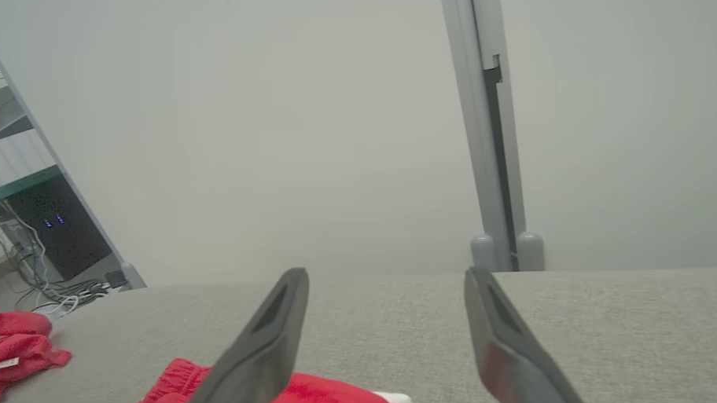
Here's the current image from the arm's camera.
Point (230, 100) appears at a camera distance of 28.2 inches.
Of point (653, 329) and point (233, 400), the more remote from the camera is point (653, 329).
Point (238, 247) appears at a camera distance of 34.4 inches.
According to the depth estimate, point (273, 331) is 3.2 inches from the camera.
